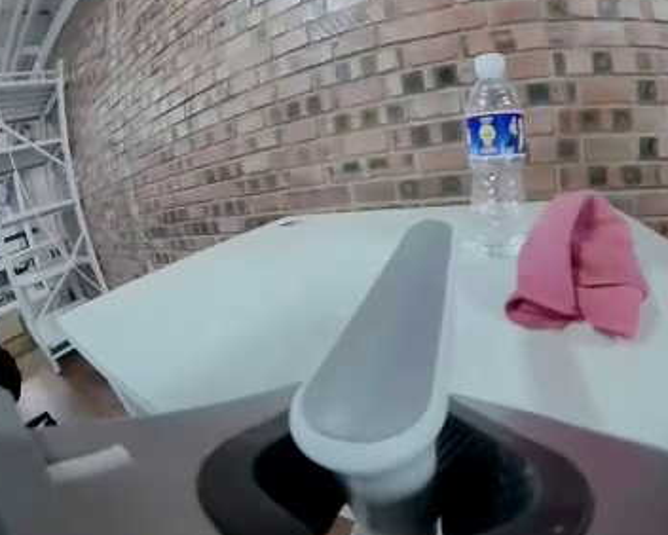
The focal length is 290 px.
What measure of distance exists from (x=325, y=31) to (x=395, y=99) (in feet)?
0.843

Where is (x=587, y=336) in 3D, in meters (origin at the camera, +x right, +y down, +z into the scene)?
(0.167, 0.053, 0.145)

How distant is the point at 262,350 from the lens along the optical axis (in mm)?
244

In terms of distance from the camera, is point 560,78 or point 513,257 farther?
point 560,78

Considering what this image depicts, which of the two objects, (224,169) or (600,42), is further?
(224,169)

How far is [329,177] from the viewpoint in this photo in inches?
28.09

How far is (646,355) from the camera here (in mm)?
112

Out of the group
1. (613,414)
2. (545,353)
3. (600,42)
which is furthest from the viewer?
(600,42)

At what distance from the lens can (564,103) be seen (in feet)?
1.257

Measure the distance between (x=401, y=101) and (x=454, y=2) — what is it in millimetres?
246

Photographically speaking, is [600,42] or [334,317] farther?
[600,42]

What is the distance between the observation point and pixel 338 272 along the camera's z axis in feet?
1.193

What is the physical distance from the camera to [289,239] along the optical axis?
0.567m

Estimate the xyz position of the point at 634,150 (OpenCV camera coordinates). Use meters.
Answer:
(0.583, -0.223, 0.338)

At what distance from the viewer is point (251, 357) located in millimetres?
237

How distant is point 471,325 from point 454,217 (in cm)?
34.6

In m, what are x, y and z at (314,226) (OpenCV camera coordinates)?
(-0.045, -0.089, 0.633)

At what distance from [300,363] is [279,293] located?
0.447ft

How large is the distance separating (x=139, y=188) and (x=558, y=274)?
5.018 ft

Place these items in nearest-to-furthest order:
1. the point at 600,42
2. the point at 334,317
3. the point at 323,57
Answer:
1. the point at 334,317
2. the point at 600,42
3. the point at 323,57

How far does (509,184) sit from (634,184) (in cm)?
43.5

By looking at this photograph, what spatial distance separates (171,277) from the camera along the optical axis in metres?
0.474

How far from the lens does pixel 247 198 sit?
2.893 feet
